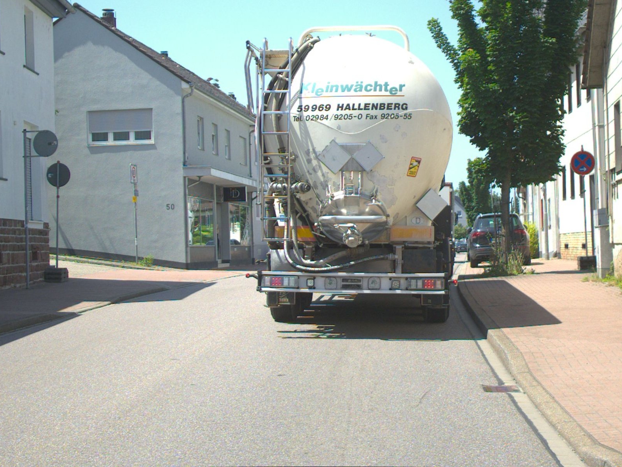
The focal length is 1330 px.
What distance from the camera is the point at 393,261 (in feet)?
53.1

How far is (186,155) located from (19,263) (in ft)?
62.8

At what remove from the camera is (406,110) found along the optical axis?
1599 cm

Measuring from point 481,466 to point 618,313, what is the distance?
33.6 feet

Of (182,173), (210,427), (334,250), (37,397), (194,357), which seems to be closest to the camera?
(210,427)

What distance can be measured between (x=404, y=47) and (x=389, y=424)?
748cm

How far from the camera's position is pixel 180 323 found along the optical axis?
1956 centimetres

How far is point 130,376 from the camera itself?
12841mm

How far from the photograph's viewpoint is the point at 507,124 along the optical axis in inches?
1159

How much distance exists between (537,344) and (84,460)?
7.25 m

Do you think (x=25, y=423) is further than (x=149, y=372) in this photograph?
No

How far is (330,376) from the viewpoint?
12680 millimetres

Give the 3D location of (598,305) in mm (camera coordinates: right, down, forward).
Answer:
(4205, 1052, 19513)

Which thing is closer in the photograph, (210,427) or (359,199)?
(210,427)

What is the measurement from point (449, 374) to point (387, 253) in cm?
391

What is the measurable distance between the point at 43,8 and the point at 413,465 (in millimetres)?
26191

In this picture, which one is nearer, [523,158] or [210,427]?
[210,427]

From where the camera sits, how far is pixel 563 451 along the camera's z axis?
8800 millimetres

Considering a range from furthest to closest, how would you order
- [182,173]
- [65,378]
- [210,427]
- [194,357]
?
1. [182,173]
2. [194,357]
3. [65,378]
4. [210,427]

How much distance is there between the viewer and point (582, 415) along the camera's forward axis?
10.00 meters

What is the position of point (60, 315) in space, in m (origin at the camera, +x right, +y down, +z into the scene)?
(-4.05, 1.30, 21.47)

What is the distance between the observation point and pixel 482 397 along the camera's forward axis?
11.3m

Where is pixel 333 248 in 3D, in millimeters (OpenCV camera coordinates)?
(280, 181, 16636)
